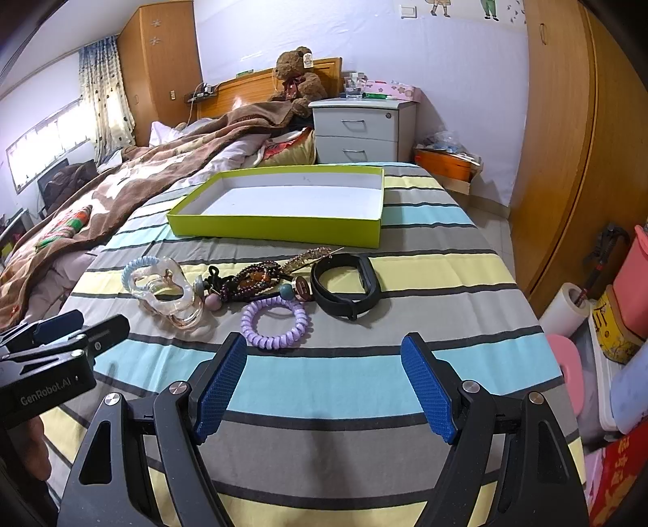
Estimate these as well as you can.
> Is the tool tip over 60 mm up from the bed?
no
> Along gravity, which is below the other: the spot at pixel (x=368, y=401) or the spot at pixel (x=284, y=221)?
the spot at pixel (x=368, y=401)
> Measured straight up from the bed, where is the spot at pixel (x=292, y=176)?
approx. 17 mm
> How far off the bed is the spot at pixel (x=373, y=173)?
approx. 24 mm
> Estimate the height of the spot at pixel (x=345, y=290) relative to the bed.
approx. 0 mm
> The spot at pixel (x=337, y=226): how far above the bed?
approx. 24 mm
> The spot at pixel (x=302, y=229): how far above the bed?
approx. 18 mm
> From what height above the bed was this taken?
approx. 155 mm
